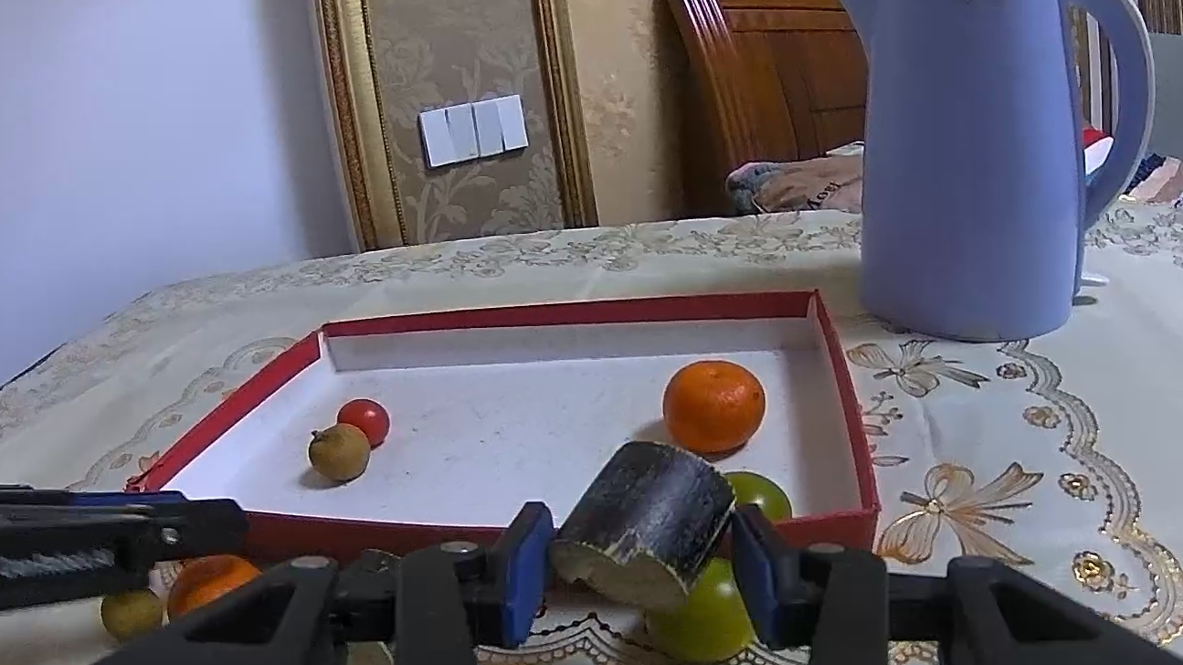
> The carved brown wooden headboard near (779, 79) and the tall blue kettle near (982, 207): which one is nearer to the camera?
tall blue kettle
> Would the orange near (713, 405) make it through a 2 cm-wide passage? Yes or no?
no
